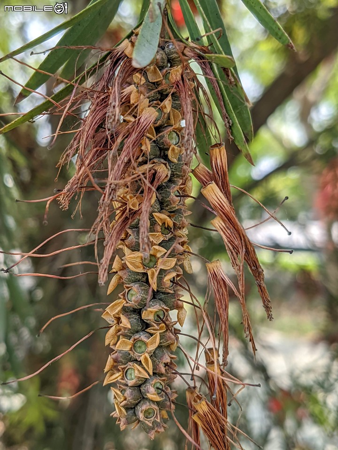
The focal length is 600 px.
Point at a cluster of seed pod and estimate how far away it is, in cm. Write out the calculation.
Location: (156, 263)
Edges: (150, 437), (167, 43)
Size in pixels = √((167 − 150)² + (437 − 43)²) = 394 px
Physical size ≈ 7.5 cm
Depth = focal length × physical size ÷ size in pixels = 600 × 7.5 ÷ 394 = 11.4 cm
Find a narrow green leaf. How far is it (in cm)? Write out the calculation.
Location: (234, 123)
Edges: (214, 64), (252, 165)
Size in pixels = √((252 − 214)² + (165 − 64)²) = 108 px
Physical size ≈ 2.2 cm
Depth = focal length × physical size ÷ size in pixels = 600 × 2.2 ÷ 108 = 12.2 cm
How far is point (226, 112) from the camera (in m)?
0.120
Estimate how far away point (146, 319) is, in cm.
11.1
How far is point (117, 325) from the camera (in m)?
0.115
